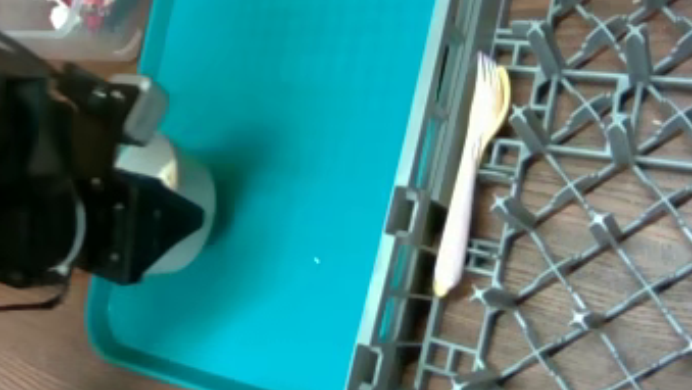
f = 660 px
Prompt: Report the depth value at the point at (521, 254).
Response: 45 cm.

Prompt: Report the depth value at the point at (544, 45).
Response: 41 cm.

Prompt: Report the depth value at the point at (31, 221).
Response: 36 cm.

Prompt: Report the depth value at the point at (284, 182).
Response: 55 cm.

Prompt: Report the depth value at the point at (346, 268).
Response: 51 cm.

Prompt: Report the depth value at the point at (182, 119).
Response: 61 cm.

